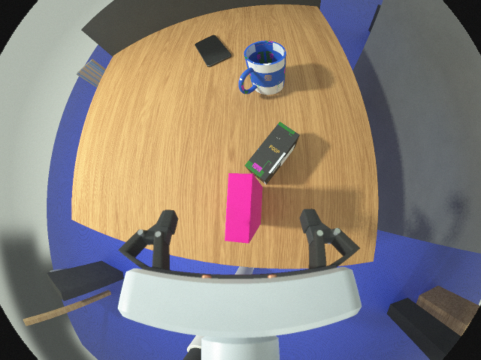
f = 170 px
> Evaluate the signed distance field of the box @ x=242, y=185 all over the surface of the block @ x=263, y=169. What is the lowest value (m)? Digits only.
0.007
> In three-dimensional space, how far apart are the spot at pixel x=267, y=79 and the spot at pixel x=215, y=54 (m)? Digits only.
0.218
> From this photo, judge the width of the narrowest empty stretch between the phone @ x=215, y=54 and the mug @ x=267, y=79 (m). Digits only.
0.103
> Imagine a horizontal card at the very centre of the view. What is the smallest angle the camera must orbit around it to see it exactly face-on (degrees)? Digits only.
13
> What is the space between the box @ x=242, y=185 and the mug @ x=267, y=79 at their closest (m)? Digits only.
0.178
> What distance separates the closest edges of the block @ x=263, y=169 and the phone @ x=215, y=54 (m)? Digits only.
0.263
